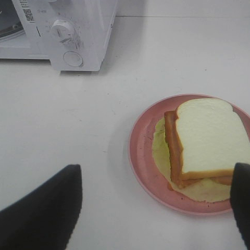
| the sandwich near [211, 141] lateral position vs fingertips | 0.08 m to the right. |
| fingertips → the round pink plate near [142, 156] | 0.28 m. |
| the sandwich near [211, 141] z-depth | 0.37 m. |
